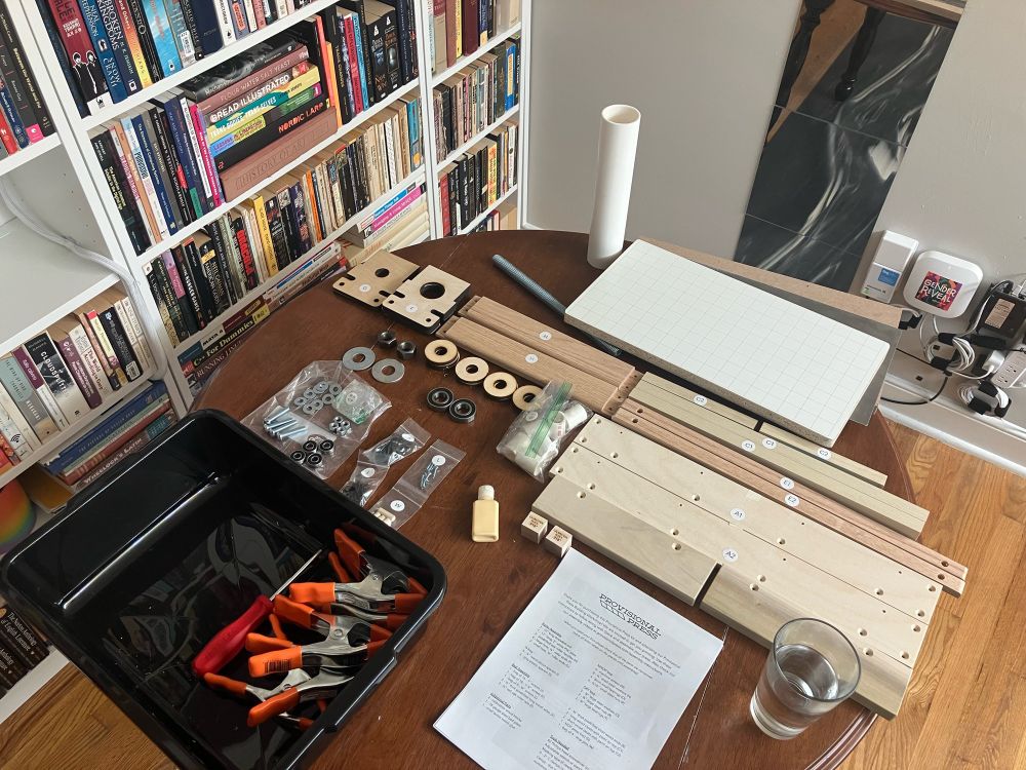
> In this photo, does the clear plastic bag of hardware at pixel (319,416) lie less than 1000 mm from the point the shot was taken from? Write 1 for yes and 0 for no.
0
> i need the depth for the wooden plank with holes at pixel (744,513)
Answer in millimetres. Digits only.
1485
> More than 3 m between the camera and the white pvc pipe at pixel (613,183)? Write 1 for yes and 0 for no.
0
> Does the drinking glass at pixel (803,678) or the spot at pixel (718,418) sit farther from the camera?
spot at pixel (718,418)
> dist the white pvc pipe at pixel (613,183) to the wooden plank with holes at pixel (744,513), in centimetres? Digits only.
49.8
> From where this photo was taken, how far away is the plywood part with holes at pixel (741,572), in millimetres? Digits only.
1433
